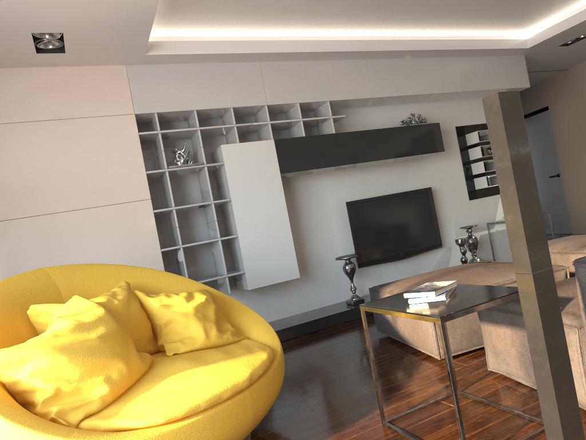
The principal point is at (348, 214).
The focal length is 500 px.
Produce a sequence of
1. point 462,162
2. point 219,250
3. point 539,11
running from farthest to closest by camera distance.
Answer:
point 462,162
point 539,11
point 219,250

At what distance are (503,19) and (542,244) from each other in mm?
4381

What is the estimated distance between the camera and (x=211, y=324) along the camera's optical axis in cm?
262

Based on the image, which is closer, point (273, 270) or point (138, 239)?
point (138, 239)

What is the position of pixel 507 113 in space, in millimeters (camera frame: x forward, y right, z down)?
(1591, 503, -321)

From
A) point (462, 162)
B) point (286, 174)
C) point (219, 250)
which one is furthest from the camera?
point (462, 162)

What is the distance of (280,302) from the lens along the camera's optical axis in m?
4.88

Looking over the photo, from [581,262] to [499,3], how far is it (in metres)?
3.74

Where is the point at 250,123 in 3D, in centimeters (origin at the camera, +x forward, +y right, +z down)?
(450, -87, -82)

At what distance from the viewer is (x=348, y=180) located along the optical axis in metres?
5.34

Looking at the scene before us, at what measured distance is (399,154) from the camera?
521cm

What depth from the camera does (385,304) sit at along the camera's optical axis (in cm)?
220

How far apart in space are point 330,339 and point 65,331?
93.9 inches

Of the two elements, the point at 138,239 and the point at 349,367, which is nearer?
the point at 349,367

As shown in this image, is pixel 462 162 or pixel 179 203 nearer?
pixel 179 203

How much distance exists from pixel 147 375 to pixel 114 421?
36 cm

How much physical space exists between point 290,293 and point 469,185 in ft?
8.49

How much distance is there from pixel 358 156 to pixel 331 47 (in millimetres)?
1055

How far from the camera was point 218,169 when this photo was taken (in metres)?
4.56

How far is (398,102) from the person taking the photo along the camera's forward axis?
562 centimetres

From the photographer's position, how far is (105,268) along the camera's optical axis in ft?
9.34

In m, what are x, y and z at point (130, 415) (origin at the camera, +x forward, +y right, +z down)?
(1.87, -0.81, 0.74)

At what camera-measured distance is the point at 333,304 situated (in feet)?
16.8
